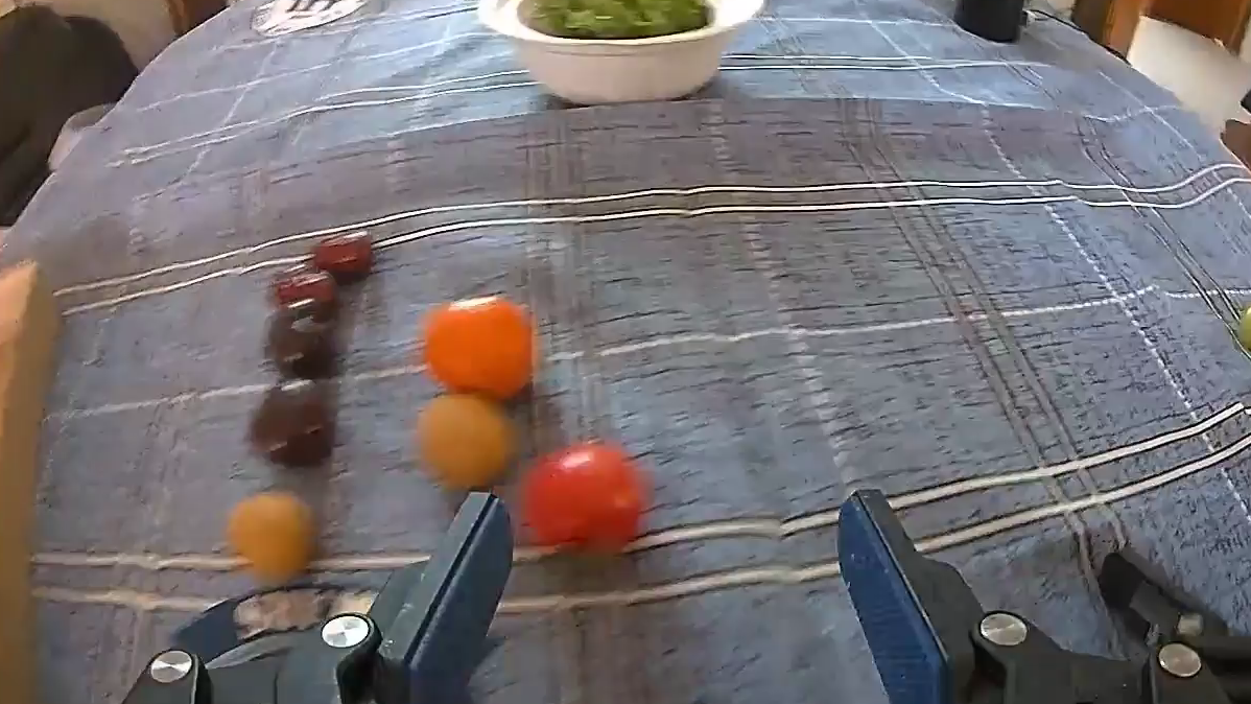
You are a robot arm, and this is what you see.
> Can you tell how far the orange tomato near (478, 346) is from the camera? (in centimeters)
21 centimeters
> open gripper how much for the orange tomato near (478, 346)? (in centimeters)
4 centimeters
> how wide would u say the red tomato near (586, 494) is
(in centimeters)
4 centimeters
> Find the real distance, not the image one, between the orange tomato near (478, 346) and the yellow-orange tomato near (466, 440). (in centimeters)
3 centimeters
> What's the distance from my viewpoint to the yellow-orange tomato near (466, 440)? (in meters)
0.20 meters
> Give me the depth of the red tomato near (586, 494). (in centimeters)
18 centimeters
